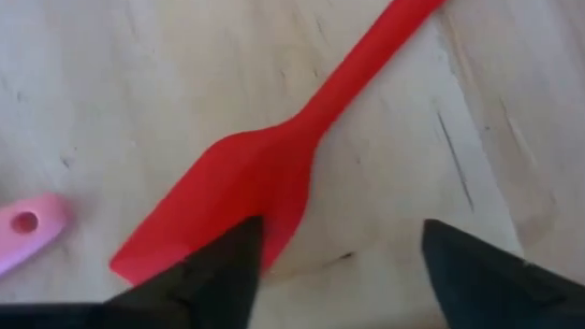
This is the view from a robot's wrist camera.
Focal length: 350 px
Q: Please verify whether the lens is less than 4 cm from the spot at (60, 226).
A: No.
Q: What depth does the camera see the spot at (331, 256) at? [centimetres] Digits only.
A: 8.6
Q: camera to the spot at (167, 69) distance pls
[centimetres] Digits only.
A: 8.8
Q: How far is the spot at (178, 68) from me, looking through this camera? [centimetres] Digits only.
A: 8.8
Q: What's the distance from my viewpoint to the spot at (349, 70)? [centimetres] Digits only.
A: 8.6
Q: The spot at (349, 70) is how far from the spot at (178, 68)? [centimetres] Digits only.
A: 4.2
